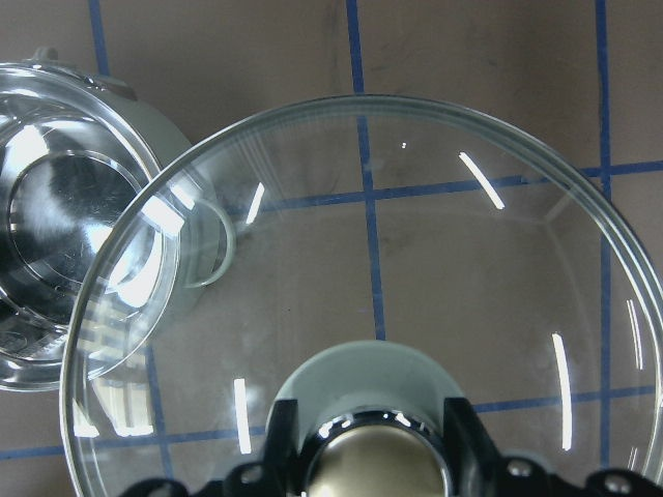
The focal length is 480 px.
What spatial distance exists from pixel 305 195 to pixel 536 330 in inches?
10.60

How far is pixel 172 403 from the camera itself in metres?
0.44

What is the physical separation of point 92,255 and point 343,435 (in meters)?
0.39

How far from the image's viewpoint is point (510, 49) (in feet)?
1.49

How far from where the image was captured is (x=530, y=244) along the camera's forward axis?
47.0 cm

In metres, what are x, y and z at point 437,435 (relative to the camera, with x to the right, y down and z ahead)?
(0.028, 0.053, 0.134)

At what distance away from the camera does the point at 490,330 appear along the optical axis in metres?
0.48

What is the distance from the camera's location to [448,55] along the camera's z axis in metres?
0.46

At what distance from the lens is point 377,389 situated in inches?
5.90

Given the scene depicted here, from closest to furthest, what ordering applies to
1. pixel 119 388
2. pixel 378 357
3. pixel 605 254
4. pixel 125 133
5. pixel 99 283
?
pixel 378 357, pixel 99 283, pixel 119 388, pixel 125 133, pixel 605 254

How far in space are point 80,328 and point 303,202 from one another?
288 mm

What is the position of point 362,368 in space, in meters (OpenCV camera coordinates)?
(0.008, 0.040, 0.155)

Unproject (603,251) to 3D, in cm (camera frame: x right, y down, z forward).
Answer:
(25.7, 0.6, 46.2)

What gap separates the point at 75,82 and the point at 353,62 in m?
0.24

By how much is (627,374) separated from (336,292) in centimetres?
30.8

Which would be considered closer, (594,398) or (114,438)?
(114,438)

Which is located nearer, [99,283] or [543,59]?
[99,283]

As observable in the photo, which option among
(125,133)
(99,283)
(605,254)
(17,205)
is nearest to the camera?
(99,283)

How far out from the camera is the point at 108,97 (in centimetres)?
34.2

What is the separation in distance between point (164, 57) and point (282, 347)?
11.79 inches

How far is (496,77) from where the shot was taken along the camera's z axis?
18.05 inches

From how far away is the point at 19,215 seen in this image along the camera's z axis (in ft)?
1.42

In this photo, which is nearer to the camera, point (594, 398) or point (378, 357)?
point (378, 357)
